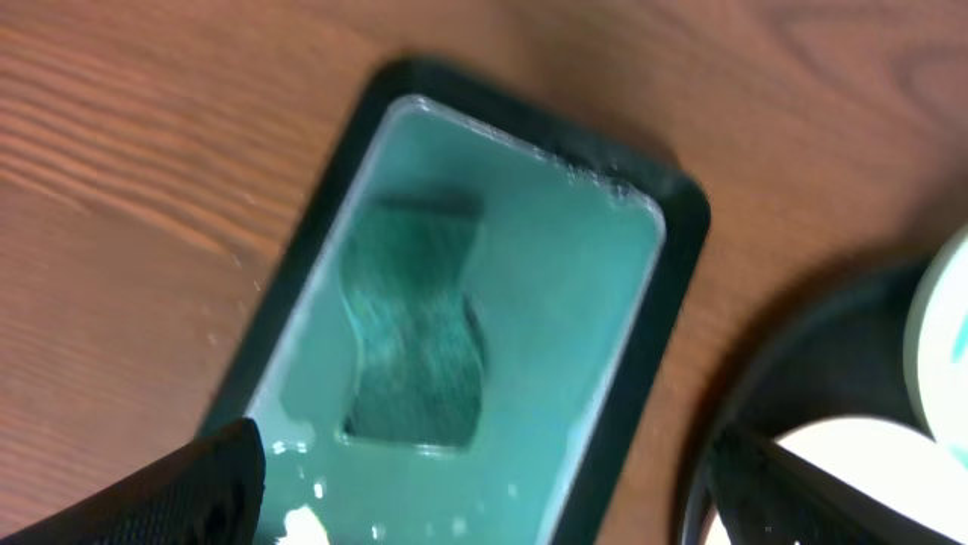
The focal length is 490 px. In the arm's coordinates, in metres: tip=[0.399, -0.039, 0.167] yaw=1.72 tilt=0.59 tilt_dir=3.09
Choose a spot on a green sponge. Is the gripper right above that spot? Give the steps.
Green sponge: at (416, 327)
Spot straight below the gripper: (444, 374)
Error right in the image ~ -0.016 m
Error up in the image ~ 0.025 m
Image right, in the arm's axes = (cos(yaw), sin(yaw)) = (cos(1.72), sin(1.72)) = (-0.149, 0.989)
Image up, in the arm's axes = (-sin(yaw), cos(yaw)) = (-0.989, -0.149)
Move = error right * image right + error up * image up = -0.016 * (-0.149, 0.989) + 0.025 * (-0.989, -0.149) = (-0.022, -0.020) m
Target = tip + move = (0.399, -0.039) + (-0.022, -0.020) = (0.377, -0.059) m
Length of the move = sqrt((-0.022)**2 + (-0.020)**2) = 0.030 m
Lined up (within 0.02 m)? 0.030 >= 0.02, so no
